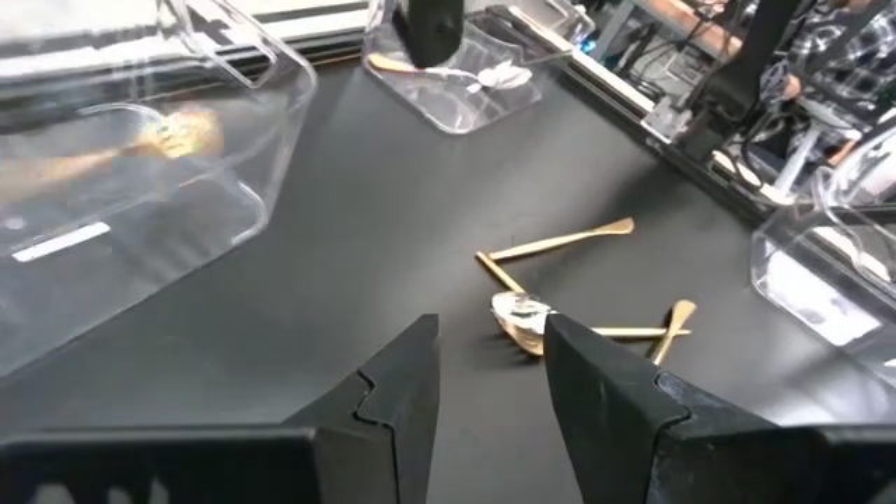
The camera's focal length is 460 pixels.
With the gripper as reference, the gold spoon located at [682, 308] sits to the right.
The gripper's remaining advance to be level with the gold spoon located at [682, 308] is 285 millimetres.
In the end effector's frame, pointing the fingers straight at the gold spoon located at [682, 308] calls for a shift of 204 millimetres to the right and 135 millimetres down.
